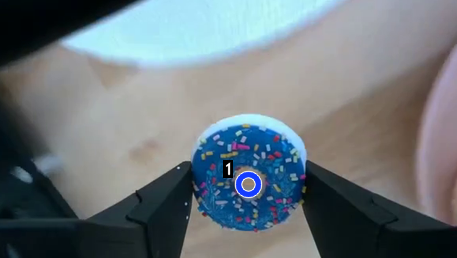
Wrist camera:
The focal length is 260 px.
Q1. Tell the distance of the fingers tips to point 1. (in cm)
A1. 1.3

